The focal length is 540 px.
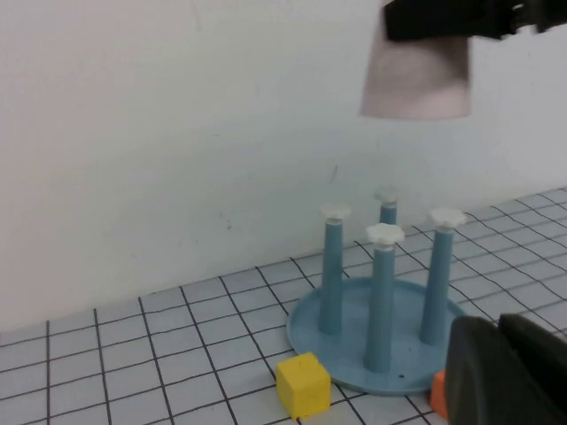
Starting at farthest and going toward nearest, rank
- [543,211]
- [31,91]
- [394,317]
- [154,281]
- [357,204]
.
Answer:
[543,211]
[357,204]
[154,281]
[394,317]
[31,91]

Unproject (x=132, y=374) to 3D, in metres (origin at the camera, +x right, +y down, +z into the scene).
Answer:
(-0.151, 0.154, 0.533)

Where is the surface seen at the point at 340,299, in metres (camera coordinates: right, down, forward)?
(0.055, 0.083, 0.544)

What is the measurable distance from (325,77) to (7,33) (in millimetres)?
335

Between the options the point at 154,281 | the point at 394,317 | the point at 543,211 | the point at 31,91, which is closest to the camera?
the point at 31,91

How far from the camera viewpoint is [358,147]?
707mm

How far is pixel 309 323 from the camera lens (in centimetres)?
57.3

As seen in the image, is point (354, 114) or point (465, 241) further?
point (465, 241)

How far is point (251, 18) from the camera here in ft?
1.889

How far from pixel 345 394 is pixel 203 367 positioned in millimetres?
147

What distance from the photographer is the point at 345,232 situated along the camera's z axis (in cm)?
75.9

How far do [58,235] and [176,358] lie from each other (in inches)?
7.37

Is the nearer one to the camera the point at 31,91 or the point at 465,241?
the point at 31,91

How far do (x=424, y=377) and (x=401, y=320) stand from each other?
0.295 ft

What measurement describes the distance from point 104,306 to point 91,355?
0.089 meters

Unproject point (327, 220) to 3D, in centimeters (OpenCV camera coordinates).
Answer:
(3.7, 0.2, 48.8)

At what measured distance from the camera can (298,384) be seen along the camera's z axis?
0.440 m

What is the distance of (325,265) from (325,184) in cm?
20.7

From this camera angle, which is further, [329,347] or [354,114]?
[354,114]

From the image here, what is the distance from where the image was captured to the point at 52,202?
57.2cm

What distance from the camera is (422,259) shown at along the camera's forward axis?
72.2cm

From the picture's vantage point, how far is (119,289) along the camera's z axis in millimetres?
647

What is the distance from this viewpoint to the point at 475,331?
10.2 cm
